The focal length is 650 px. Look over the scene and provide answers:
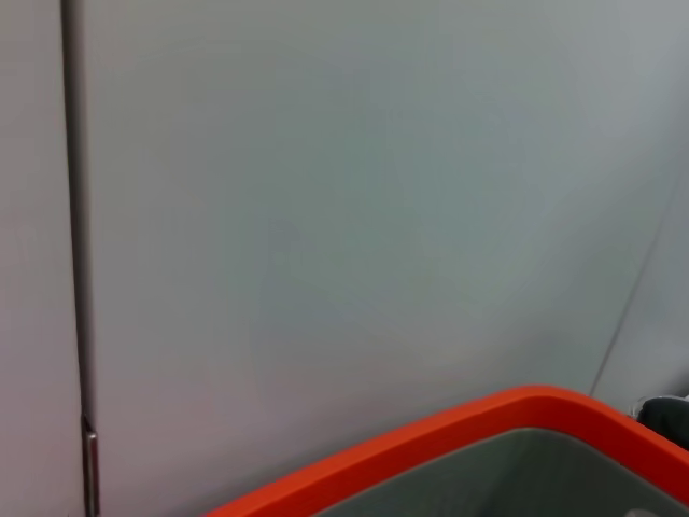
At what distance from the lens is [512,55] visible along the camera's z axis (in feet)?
0.97

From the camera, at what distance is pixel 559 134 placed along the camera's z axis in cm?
34.2

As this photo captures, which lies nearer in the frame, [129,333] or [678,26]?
[129,333]

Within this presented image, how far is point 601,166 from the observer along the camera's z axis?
38.0cm

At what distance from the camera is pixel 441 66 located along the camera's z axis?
0.895ft

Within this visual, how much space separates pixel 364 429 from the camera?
13.91 inches

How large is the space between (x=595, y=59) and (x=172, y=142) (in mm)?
226

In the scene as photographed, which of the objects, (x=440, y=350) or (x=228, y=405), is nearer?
(x=228, y=405)

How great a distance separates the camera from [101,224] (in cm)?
21.7

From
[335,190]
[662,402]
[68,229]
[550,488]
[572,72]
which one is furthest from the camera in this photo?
[662,402]

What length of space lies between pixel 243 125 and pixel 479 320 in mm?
202

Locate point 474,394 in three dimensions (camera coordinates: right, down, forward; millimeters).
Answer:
(85, 82, 408)

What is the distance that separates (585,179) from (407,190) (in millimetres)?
139

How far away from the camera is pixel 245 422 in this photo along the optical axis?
11.68 inches

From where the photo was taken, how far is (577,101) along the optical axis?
33.9 cm

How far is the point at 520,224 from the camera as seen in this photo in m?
0.36

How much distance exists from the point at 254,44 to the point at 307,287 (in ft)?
0.34

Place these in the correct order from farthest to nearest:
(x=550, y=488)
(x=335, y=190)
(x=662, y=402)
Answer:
(x=662, y=402) > (x=550, y=488) > (x=335, y=190)

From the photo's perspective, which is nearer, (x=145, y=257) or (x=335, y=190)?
(x=145, y=257)

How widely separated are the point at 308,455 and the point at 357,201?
0.452 feet

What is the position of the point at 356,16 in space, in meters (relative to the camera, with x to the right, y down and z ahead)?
(0.007, -0.089, 0.239)

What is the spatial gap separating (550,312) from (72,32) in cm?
32.8

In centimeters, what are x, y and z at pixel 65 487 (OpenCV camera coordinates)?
(-10.7, 8.8, 26.0)
